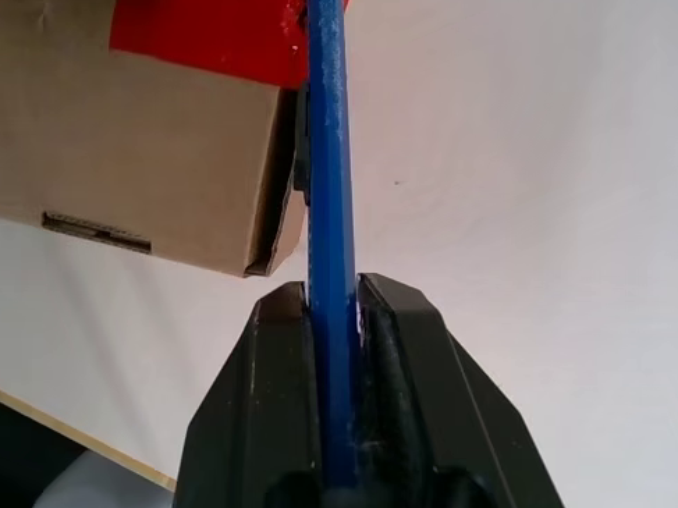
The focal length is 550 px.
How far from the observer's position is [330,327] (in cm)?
7.9

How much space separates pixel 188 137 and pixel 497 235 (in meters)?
0.121

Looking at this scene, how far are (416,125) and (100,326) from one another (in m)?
0.158

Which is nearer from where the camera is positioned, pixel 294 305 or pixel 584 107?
pixel 294 305

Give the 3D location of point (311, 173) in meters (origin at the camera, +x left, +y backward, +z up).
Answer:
(0.005, -0.093, 0.014)

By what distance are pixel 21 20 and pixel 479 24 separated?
0.140 metres

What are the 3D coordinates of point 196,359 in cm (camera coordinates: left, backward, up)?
(6.1, -23.1, -4.5)

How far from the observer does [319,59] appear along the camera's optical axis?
9.8cm

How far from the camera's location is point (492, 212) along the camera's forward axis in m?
0.199

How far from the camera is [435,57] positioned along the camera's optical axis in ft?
0.626

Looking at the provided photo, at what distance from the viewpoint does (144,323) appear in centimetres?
23.1

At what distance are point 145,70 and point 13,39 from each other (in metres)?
0.035

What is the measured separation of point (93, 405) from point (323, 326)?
0.203 m

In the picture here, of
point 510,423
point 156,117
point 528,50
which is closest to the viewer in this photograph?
point 510,423

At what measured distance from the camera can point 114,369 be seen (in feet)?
0.780

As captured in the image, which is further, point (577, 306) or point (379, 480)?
point (577, 306)

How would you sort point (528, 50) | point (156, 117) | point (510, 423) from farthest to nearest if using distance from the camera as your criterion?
1. point (528, 50)
2. point (156, 117)
3. point (510, 423)

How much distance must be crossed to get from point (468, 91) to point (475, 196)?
37 millimetres

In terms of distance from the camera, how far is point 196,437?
62 mm

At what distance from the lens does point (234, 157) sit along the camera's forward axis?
0.119 meters

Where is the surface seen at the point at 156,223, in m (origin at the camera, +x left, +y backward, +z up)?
(0.043, -0.124, 0.007)

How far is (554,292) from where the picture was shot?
0.200 m
